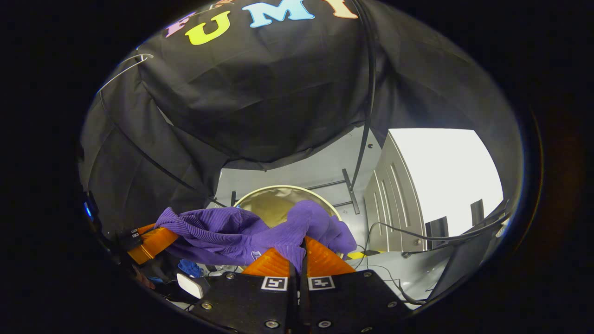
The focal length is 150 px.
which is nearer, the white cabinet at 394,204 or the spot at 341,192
the white cabinet at 394,204

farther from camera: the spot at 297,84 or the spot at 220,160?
the spot at 220,160

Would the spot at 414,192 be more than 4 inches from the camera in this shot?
yes

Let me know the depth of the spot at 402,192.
11.6 inches

